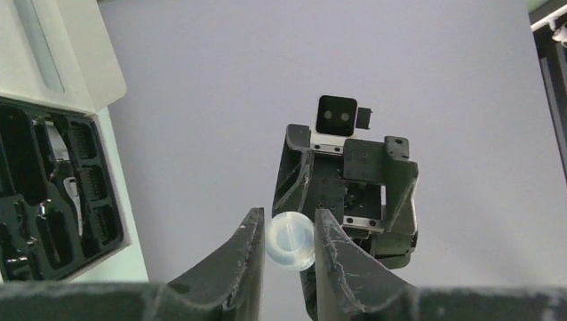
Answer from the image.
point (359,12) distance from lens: 32.7 inches
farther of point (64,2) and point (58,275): point (64,2)
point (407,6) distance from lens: 32.7 inches
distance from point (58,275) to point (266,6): 25.6 inches
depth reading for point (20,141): 17.1 inches
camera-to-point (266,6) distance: 32.8 inches
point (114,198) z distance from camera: 23.2 inches
